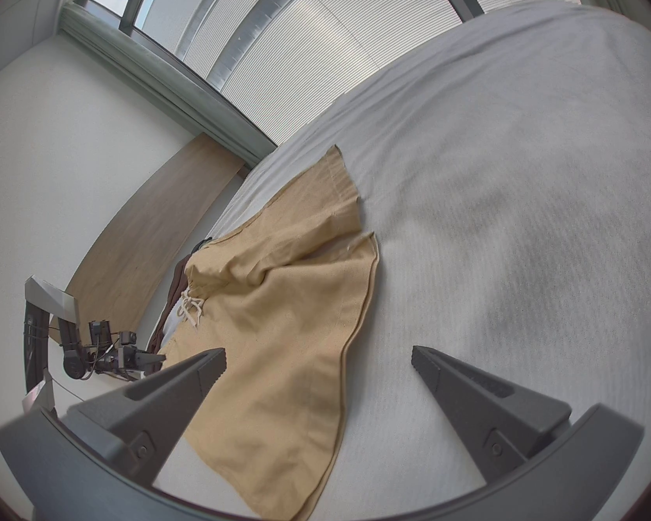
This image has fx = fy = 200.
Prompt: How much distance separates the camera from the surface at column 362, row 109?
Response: 387 mm

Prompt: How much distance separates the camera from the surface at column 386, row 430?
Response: 75 mm

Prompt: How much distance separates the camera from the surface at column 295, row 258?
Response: 182 mm

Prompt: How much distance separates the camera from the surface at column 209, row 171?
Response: 1123 mm

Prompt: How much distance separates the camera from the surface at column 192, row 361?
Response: 71 mm

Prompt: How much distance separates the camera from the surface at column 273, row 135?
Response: 1215 mm

